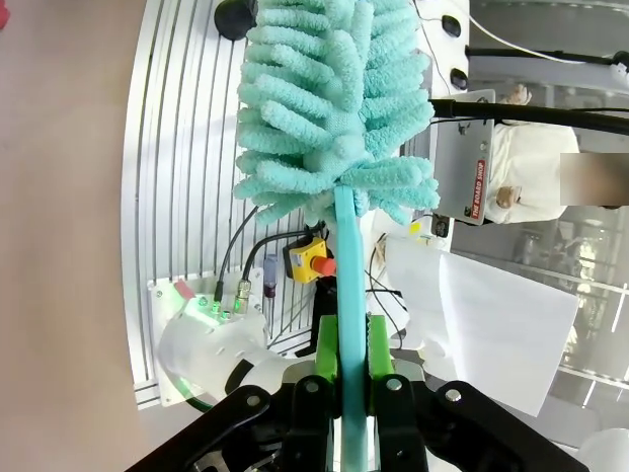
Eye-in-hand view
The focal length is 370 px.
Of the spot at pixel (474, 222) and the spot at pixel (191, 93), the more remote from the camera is the spot at pixel (474, 222).
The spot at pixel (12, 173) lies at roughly 27 centimetres from the camera.
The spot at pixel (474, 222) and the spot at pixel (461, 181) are 11 centimetres apart.
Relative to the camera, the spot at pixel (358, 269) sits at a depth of 12 centimetres.
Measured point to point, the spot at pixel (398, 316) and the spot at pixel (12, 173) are 80 centimetres apart.
